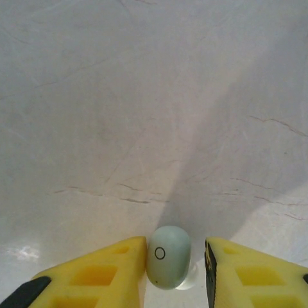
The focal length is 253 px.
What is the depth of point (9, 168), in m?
0.08
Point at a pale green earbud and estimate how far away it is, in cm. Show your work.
Pixel: (167, 260)
Endpoints: (172, 226), (172, 288)
Span in pixels = 288 − 226 = 62 px
Real span ≈ 2.1 cm
Distance from the camera = focal length × real span / span in pixels = 253 × 2.1 / 62 = 8.6 cm
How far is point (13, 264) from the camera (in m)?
0.08
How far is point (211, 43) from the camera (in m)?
0.09
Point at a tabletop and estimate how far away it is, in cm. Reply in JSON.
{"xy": [163, 97], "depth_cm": 8.7}
